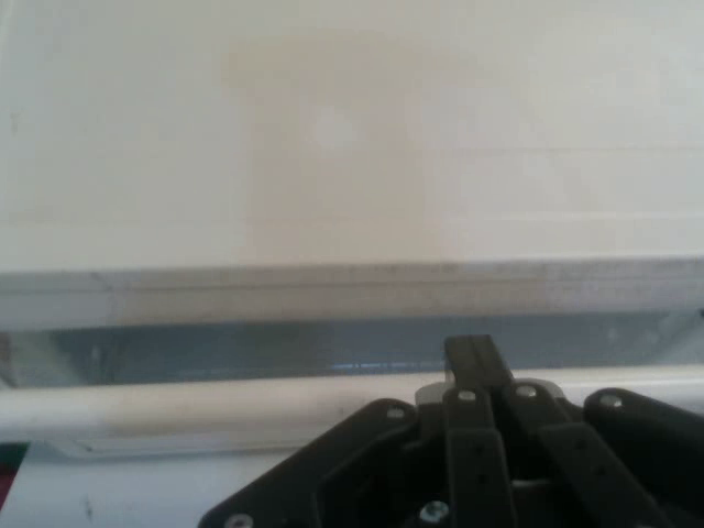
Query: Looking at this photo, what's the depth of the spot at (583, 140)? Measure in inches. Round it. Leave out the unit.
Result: 11
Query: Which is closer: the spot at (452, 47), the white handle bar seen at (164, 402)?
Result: white handle bar seen at (164, 402)
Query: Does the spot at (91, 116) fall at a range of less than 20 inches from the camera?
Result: yep
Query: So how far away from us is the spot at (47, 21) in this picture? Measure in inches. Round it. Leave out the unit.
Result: 12
